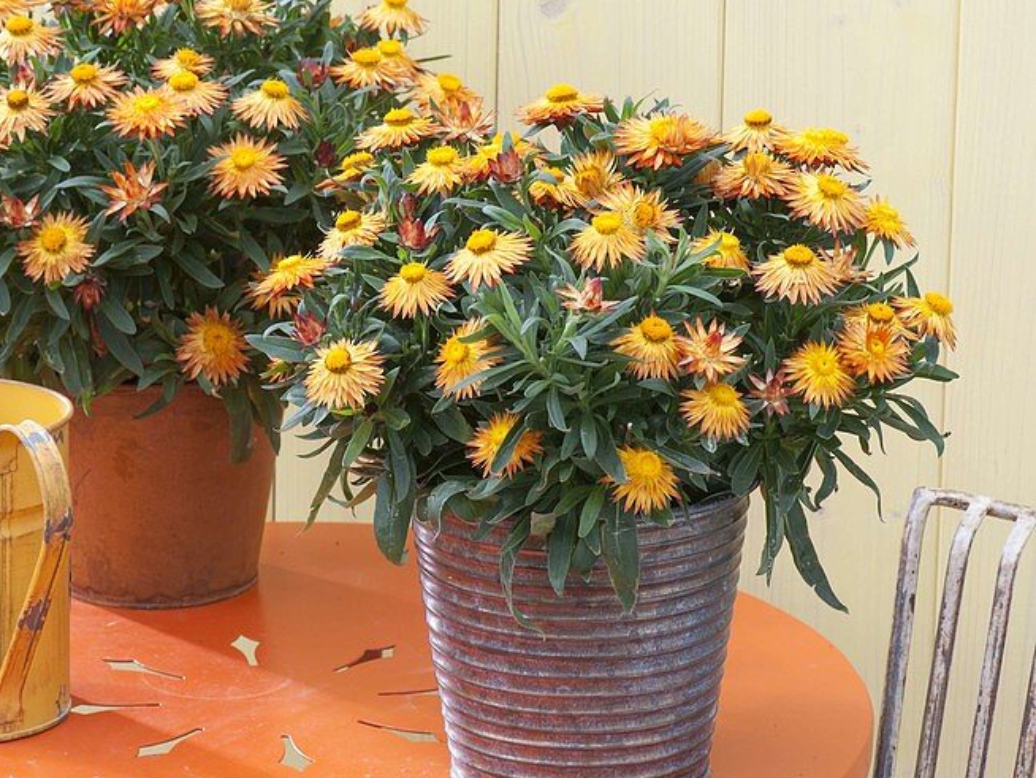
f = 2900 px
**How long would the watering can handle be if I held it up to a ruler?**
It's about 0.15 metres long.

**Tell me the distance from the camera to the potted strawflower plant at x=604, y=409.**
I'd say 1.37 metres.

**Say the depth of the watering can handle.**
1.49 metres or so.

